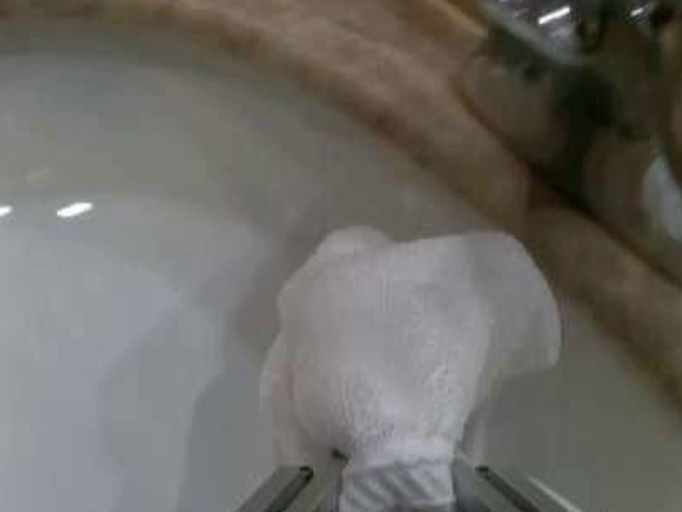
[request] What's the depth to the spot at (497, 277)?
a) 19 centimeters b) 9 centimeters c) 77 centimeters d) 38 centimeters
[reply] a) 19 centimeters
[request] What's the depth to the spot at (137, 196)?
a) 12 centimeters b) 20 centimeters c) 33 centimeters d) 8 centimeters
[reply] c) 33 centimeters
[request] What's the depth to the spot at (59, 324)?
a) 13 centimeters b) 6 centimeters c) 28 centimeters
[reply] c) 28 centimeters
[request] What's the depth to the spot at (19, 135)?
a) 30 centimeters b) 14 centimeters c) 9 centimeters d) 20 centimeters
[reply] a) 30 centimeters
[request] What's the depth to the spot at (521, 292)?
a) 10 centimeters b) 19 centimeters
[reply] b) 19 centimeters
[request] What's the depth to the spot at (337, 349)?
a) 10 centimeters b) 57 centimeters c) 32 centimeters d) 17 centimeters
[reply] d) 17 centimeters
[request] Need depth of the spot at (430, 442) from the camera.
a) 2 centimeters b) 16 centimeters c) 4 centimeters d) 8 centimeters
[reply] b) 16 centimeters
